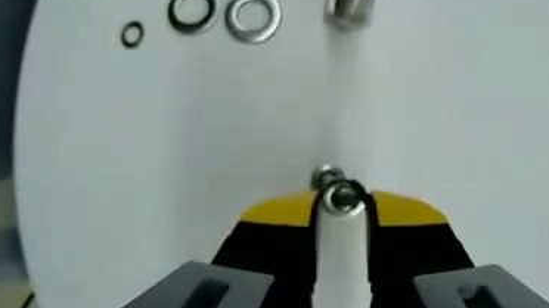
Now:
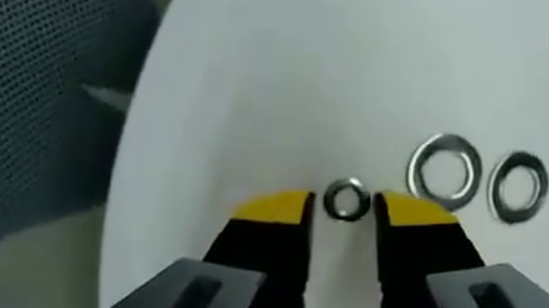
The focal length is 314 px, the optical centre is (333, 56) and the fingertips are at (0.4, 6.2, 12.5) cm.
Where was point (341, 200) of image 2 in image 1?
[129, 34]
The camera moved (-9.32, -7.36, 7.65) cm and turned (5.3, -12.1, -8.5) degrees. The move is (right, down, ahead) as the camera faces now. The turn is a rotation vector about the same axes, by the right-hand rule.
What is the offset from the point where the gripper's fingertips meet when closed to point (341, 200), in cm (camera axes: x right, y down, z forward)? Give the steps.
In image 1: (129, 34)
Lens distortion: too large to triangulate
Depth by eye ≈ 12.1 cm
Right of the camera ≈ 0.4 cm
Down from the camera ≈ 6.0 cm
From the fingertips = (right, down, depth) − fingertips = (0.4, 6.0, 12.1) − (0.4, 6.2, 12.5) = (0.0, -0.2, -0.4) cm
Between the fingers? yes
